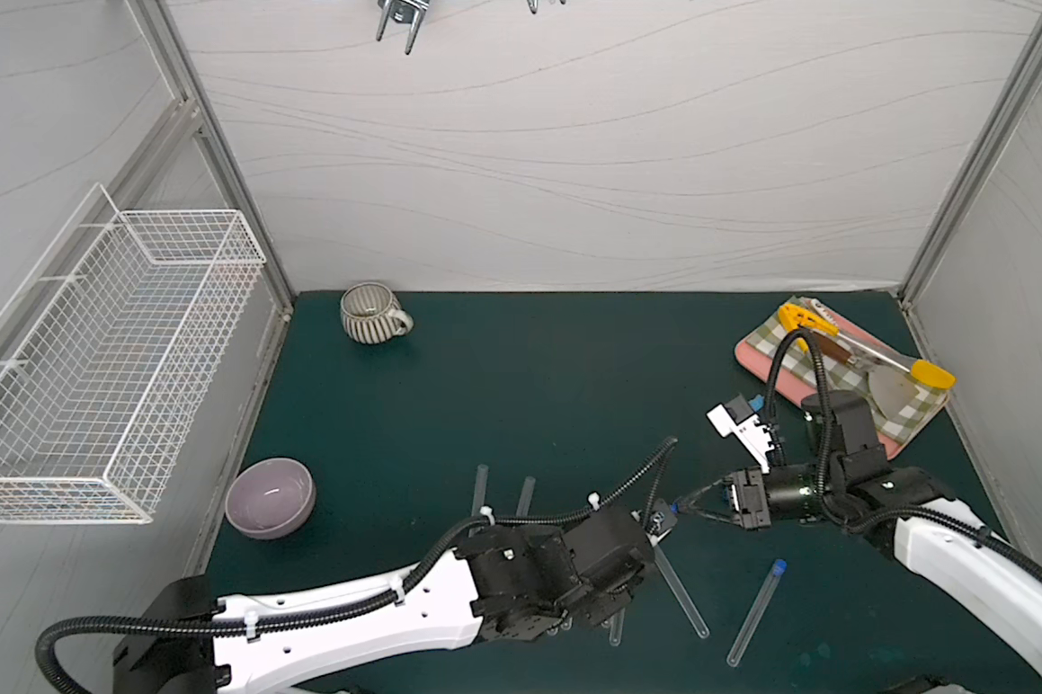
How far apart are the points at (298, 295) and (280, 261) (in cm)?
7.9
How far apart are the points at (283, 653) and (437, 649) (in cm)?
11.3
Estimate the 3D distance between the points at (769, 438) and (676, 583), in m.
0.271
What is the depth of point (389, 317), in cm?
112.3
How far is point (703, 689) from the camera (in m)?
0.796
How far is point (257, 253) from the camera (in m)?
0.810
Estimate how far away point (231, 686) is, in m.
0.409
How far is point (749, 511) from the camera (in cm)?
68.3
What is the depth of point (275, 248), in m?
1.169
